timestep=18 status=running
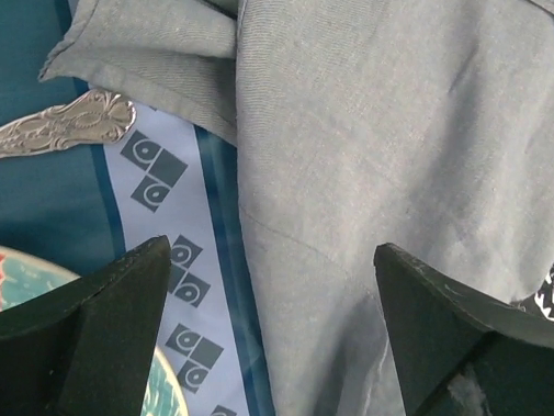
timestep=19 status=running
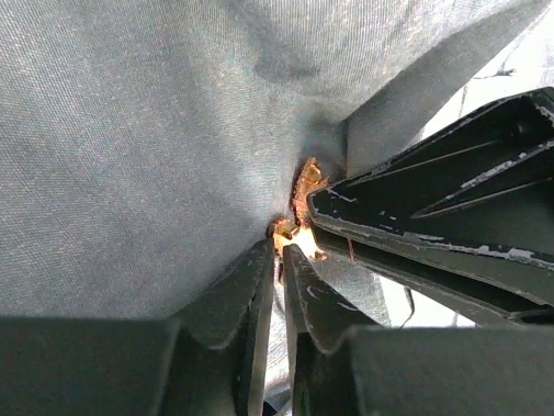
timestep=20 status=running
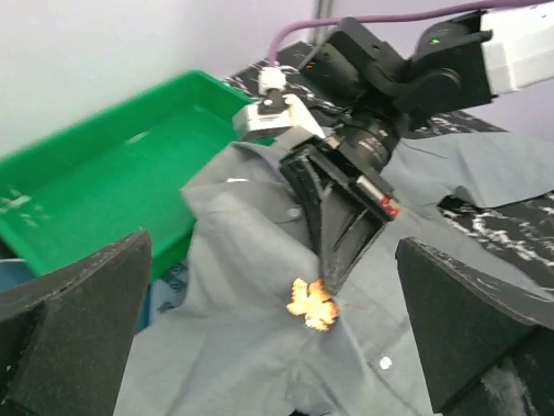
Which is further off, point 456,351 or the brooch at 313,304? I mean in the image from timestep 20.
the brooch at 313,304
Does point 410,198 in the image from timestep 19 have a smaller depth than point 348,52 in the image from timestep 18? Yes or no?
yes
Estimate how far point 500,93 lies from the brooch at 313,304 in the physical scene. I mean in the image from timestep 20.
approx. 0.223 meters
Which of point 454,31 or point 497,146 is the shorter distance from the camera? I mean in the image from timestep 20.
point 454,31
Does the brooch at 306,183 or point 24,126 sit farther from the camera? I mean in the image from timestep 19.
the brooch at 306,183
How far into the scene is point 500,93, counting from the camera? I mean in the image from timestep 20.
approx. 0.324 meters
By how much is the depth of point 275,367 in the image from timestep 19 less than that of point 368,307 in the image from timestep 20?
0.316 meters
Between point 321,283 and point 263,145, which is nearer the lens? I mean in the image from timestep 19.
point 321,283
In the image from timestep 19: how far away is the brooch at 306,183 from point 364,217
approx. 0.027 meters
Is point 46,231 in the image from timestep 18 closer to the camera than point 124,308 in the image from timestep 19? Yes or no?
no
